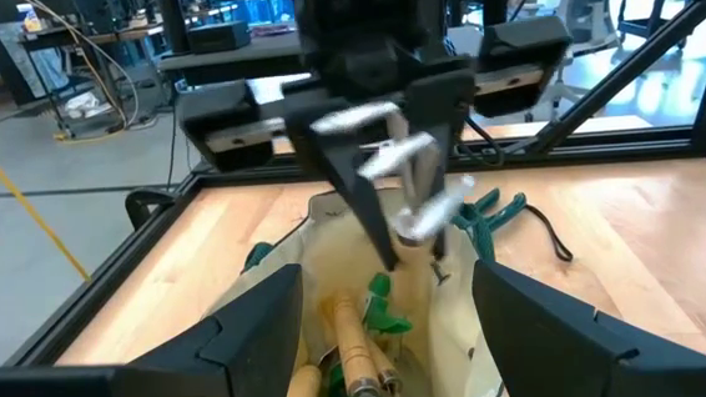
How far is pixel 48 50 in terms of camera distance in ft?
13.685

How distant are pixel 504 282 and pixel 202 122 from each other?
15.0cm

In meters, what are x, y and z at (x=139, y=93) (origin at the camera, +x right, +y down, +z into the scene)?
(-2.371, -1.169, 4.436)

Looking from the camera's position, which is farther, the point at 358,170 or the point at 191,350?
the point at 358,170

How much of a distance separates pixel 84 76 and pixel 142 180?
231.6cm

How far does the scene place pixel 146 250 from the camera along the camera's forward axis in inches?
19.18

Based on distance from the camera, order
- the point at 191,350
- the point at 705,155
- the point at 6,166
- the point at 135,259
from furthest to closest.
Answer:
the point at 6,166, the point at 705,155, the point at 135,259, the point at 191,350

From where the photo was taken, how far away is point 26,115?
4.906 metres

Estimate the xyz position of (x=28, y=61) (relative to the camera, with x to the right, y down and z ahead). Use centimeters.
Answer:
(-351.4, -147.8, 429.8)

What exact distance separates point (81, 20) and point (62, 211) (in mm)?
2209

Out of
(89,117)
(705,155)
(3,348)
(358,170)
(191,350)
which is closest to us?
(191,350)

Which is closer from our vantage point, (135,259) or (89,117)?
(135,259)

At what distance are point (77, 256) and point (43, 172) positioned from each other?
160.8 centimetres

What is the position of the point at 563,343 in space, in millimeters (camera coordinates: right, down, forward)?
(36, 25, 69)

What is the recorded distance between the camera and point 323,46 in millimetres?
184

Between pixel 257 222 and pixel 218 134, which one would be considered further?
pixel 257 222

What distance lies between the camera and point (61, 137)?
4009 millimetres

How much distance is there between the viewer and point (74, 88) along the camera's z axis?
438.9cm

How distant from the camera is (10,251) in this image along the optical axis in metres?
2.207

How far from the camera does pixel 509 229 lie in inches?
17.85

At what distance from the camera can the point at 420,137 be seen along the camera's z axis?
17.8cm

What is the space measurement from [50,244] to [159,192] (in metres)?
2.221

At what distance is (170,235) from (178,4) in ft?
2.032
